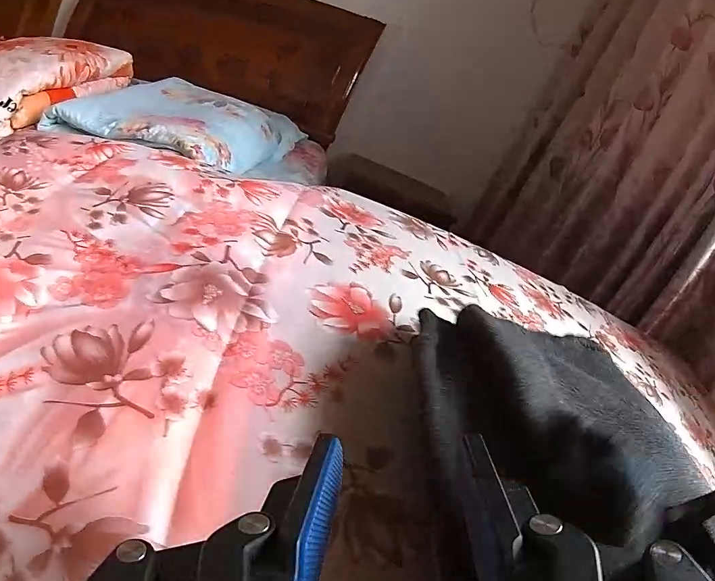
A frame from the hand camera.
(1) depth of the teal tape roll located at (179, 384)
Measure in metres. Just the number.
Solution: not in the image
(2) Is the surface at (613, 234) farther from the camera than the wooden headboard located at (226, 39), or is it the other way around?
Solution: wooden headboard located at (226, 39)
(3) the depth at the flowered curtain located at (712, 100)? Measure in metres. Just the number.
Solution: 0.643
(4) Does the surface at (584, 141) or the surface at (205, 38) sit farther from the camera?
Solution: surface at (205, 38)
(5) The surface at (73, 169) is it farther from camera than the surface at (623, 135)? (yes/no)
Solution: no
